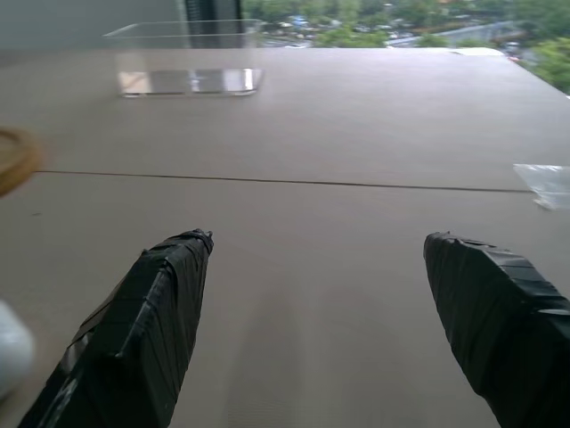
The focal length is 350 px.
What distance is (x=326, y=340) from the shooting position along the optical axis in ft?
0.471

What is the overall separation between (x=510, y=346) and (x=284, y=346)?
9.3 centimetres

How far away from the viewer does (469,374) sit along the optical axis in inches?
2.96

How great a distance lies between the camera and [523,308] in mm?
62

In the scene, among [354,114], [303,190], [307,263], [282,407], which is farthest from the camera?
[354,114]

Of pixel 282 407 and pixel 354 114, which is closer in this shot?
pixel 282 407

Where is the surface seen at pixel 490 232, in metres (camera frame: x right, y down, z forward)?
(0.123, 0.011, 0.204)

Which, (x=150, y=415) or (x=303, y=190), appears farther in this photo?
(x=303, y=190)

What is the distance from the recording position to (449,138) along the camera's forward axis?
310mm

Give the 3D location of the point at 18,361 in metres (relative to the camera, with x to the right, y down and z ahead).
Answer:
(-0.098, 0.055, 0.130)

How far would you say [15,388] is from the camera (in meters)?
0.131

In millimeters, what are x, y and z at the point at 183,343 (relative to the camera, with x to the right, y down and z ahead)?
(-21, 28, 77)

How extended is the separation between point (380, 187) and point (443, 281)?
162mm

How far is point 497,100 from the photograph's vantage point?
39.7 cm

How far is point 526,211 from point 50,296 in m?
0.275

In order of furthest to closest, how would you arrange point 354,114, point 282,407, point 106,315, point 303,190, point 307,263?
point 354,114
point 303,190
point 307,263
point 282,407
point 106,315

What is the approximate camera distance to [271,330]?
14.7 cm

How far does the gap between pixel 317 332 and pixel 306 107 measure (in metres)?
0.293

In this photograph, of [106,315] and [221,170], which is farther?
[221,170]

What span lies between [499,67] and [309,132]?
1.273ft

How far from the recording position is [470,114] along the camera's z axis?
36.0cm

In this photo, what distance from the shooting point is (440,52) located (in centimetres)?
60.9
